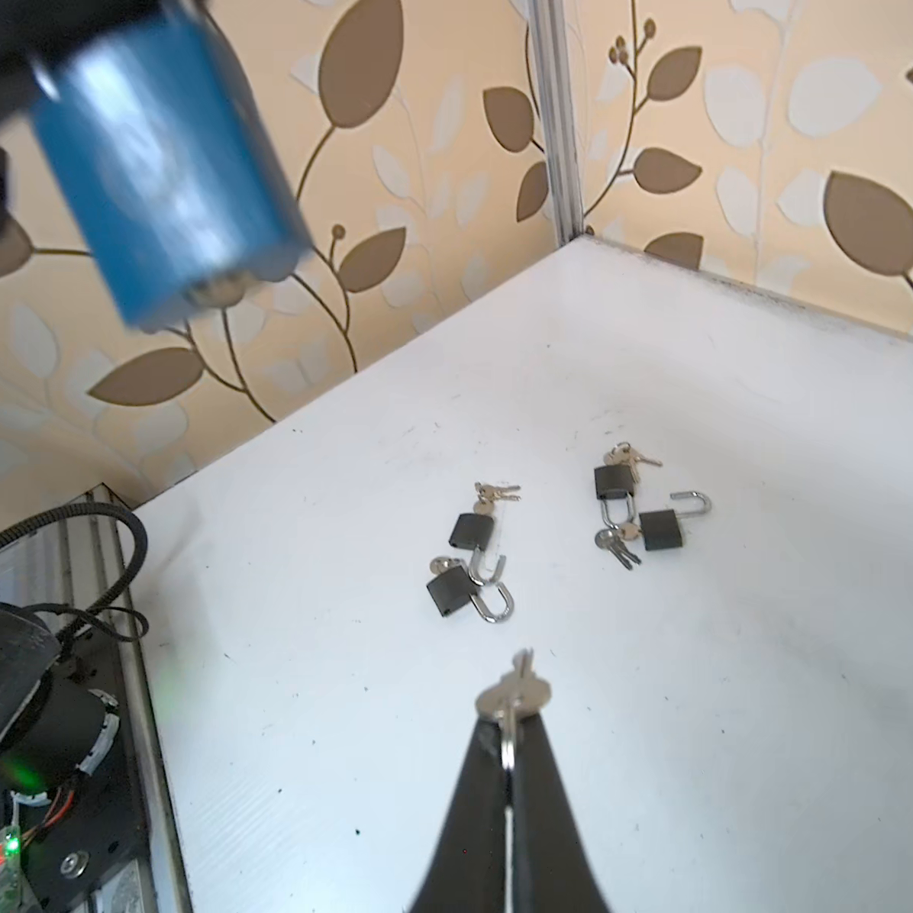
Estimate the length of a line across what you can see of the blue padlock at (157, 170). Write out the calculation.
Physical size ≈ 2.4 cm
Edge pixels: (71, 212), (261, 122)
Apparent size = sqrt((261 - 71)^2 + (212 - 122)^2) = 210 px
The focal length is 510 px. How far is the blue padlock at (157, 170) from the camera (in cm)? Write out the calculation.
Depth = focal length * physical size / apparent size = 510 * 2.4 / 210 = 5.8 cm
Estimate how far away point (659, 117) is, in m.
0.632
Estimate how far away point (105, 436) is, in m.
0.578
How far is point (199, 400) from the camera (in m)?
0.626
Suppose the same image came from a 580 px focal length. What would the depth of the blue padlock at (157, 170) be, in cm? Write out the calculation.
Depth = focal length * physical size / apparent size = 580 * 2.4 / 210 = 6.6 cm
